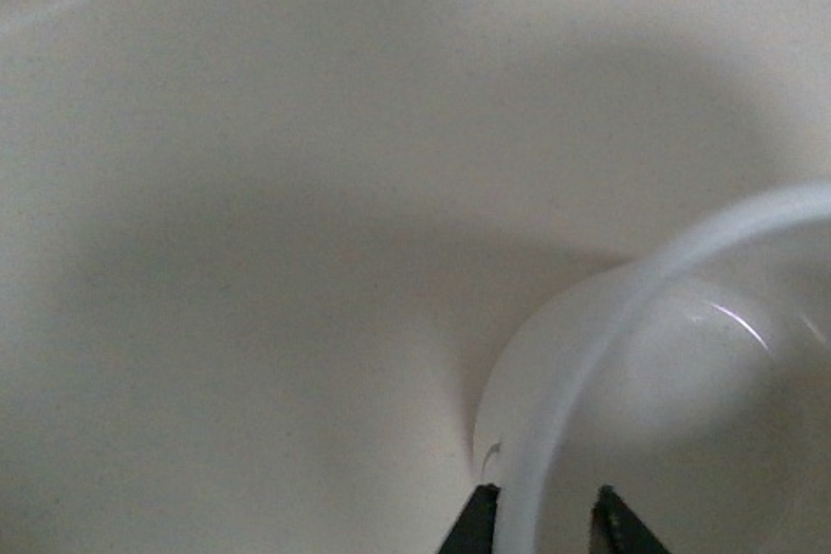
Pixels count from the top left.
Input: To separate the mug @ (749, 440) from the gripper, is it good advice to move the mug @ (749, 440) toward the camera image's left?
Output: no
Input: Suppose a toy car drives from the plate @ (207, 263) straight to the photo's right side. Does it have to cross the middle of the photo?
Output: yes
